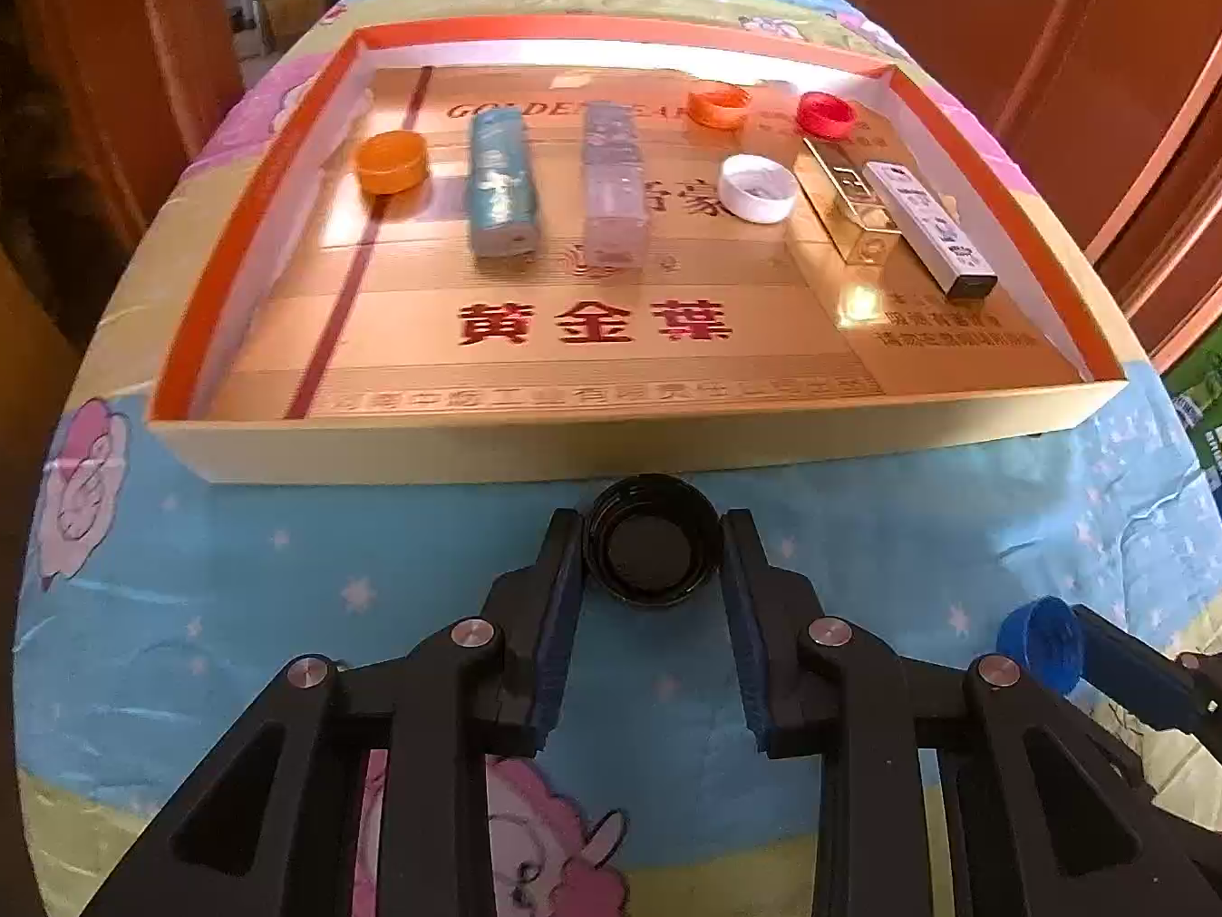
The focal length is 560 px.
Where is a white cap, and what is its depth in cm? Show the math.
Position in the image: (757, 188)
Opposite edges: (718, 178), (795, 200)
Span in pixels = √((795 - 718)² + (200 - 178)²) = 80 px
Real span ≈ 3.0 cm
Depth = focal length · real span / span in pixels = 560 · 3.0 / 80 = 21.0 cm
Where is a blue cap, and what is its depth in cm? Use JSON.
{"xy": [1042, 645], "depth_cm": 11.5}
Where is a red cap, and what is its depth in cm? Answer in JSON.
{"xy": [828, 114], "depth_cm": 26.0}
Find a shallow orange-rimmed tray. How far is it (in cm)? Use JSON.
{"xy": [629, 448], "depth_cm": 12.4}
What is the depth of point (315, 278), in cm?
15.5
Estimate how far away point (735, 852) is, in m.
0.09
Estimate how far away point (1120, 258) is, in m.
0.49
